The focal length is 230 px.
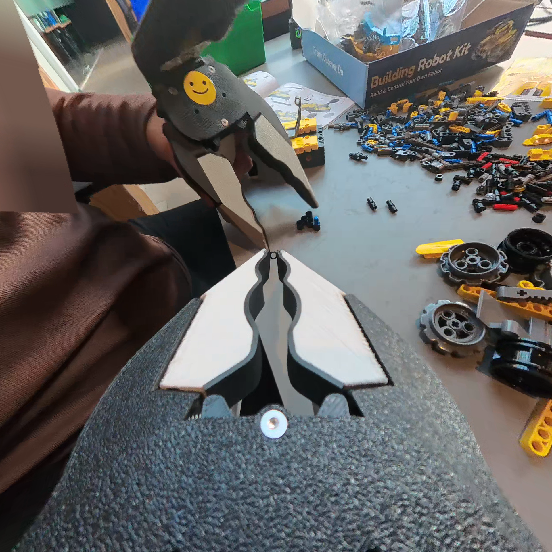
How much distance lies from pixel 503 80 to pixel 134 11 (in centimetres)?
91.0

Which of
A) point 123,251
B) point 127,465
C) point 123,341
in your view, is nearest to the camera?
point 127,465

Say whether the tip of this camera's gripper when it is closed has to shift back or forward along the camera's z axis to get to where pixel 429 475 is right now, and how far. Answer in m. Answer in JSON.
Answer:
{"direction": "back", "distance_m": 0.109}

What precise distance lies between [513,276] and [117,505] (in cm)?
25.6

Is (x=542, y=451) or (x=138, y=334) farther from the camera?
(x=138, y=334)

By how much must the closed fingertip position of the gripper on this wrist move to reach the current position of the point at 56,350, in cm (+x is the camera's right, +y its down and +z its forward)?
(-16.1, 6.9, 1.8)

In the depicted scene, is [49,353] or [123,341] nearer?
[49,353]

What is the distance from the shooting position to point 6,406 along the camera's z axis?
0.15 metres

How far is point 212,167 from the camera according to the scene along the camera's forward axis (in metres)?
0.20

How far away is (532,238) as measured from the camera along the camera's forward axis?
17.7 cm

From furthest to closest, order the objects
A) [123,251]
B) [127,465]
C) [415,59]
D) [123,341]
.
[415,59]
[123,251]
[123,341]
[127,465]

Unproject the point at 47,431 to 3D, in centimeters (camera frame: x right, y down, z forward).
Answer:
(-17.3, 11.7, 17.5)

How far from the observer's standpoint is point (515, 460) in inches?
4.96

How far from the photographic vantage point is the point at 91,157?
280mm

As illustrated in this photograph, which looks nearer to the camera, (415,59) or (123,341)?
(123,341)

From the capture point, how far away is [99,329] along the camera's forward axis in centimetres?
20.7

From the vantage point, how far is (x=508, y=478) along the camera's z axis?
0.12 metres

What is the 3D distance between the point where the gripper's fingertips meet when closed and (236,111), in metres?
0.14

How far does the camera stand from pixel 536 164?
229 millimetres

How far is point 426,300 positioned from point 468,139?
0.22m

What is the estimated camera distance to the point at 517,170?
0.23m

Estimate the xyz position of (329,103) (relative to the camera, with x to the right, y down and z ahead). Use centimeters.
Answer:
(9.1, -29.5, 39.6)

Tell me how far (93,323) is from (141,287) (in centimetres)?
6.8

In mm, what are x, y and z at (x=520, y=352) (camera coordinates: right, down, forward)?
(139, 43, 131)

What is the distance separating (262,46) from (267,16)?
210 millimetres

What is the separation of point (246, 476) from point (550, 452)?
18.2 centimetres

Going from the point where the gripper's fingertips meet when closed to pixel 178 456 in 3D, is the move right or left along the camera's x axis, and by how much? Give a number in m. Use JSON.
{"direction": "left", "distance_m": 0.019}
